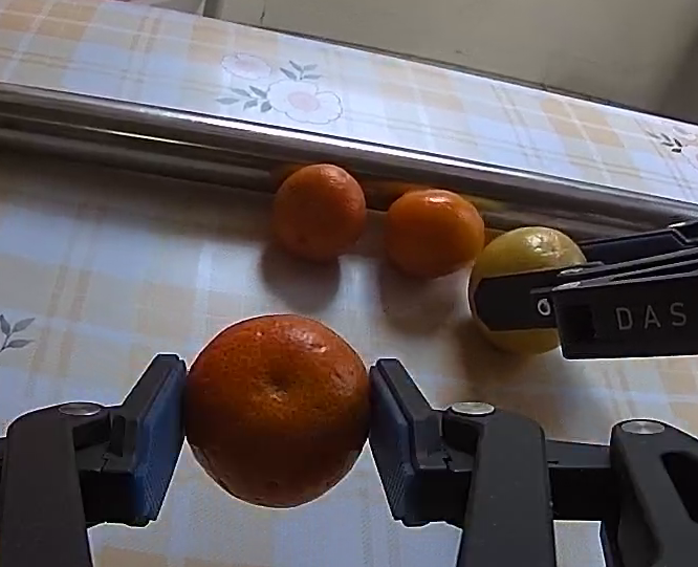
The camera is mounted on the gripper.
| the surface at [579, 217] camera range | 14 in. |
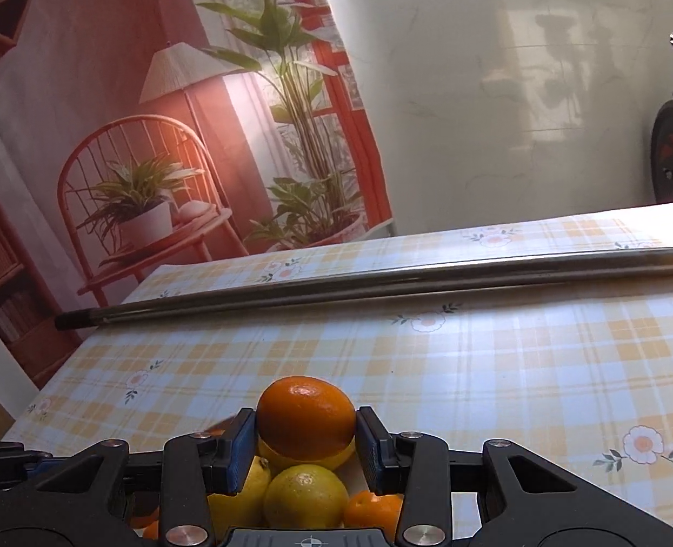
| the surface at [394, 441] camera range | 4 in. |
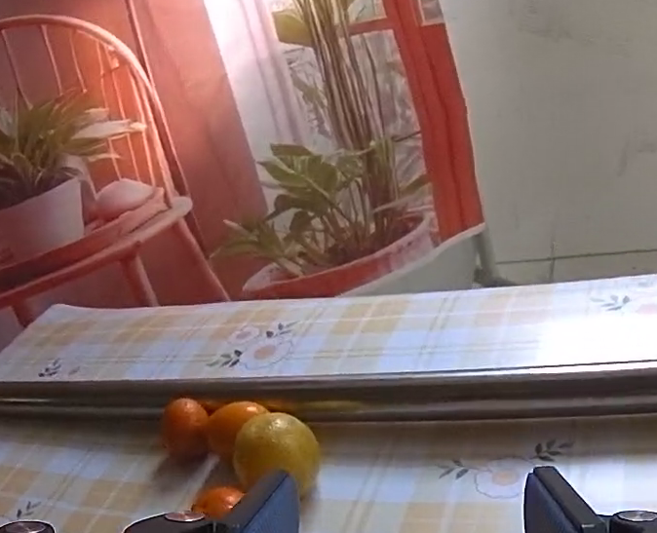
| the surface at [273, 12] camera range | 42 in. |
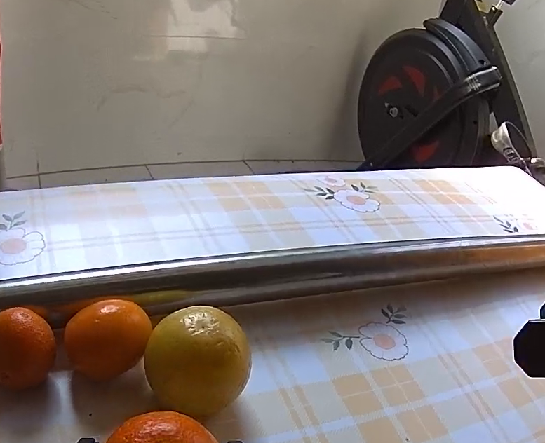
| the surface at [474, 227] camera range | 18 in. |
